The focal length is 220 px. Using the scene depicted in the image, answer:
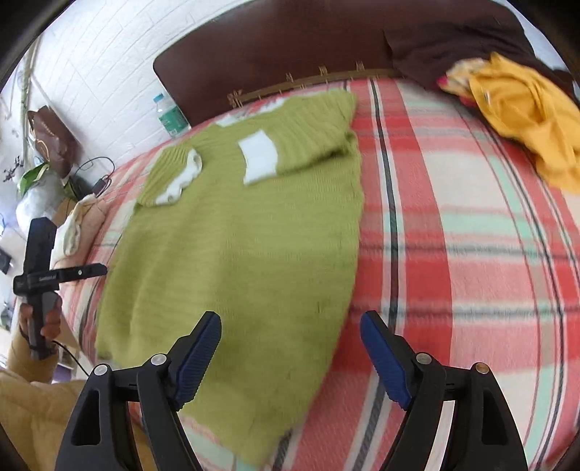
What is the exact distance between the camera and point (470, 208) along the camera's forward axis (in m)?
0.138

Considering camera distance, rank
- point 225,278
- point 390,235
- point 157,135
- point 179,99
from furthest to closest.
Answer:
1. point 157,135
2. point 179,99
3. point 225,278
4. point 390,235

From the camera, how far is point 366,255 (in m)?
0.157

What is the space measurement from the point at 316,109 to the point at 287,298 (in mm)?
237

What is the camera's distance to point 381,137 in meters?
0.215

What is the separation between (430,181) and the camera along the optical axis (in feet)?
0.543

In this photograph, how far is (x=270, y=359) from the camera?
0.137 metres

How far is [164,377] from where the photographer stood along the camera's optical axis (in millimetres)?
63

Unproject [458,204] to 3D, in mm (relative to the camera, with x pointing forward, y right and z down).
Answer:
(145, 140, -41)

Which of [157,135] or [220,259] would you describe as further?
[157,135]

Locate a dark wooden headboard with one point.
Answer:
(276, 54)

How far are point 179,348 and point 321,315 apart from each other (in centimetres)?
9.2

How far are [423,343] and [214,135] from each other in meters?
0.410

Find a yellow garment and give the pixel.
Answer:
(526, 112)

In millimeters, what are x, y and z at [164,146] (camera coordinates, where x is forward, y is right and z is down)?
(515, -357, -307)

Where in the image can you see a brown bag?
[53, 140]

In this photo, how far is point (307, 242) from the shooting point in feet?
0.568

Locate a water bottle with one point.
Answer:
(170, 118)

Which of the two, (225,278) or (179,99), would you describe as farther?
(179,99)

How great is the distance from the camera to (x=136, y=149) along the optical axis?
2.113ft

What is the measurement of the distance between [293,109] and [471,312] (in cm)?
32.0

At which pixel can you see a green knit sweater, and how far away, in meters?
(247, 236), 0.199 meters
